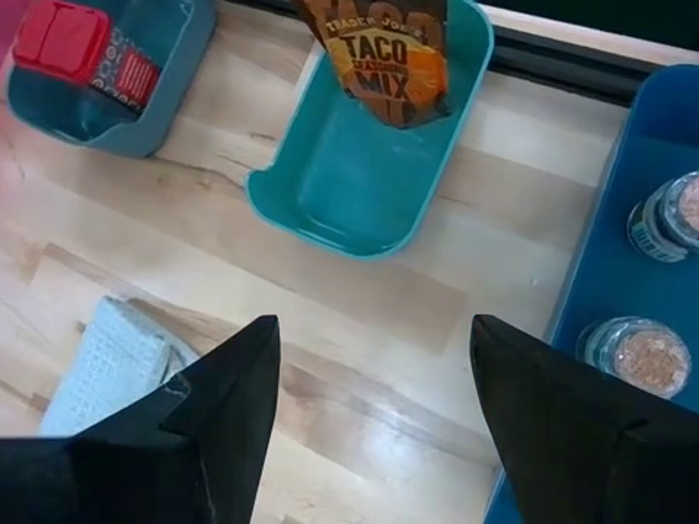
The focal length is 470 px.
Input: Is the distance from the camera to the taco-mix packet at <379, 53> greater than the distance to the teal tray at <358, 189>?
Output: No.
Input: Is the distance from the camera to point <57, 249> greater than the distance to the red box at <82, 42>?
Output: Yes.
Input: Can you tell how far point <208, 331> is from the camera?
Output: Approx. 0.334 m.
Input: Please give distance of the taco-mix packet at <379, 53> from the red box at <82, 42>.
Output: Approx. 0.187 m.
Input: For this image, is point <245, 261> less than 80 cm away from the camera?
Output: Yes.
